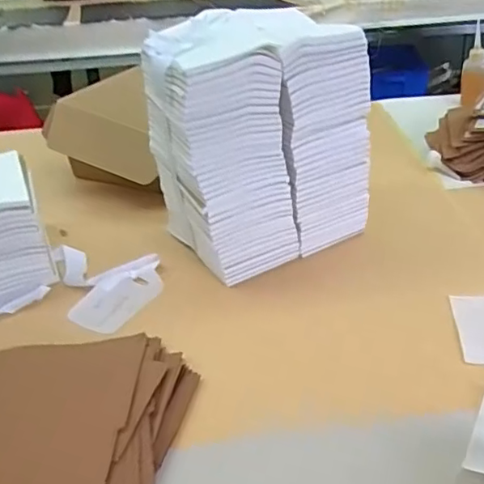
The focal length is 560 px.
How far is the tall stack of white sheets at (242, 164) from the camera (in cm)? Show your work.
Edge pixels: (238, 9), (238, 284)
Physical span ≈ 35.0 cm
Span in pixels = 284 - 9 = 275 px
Depth = focal length * physical span / span in pixels = 560 * 35.0 / 275 = 71.3 cm
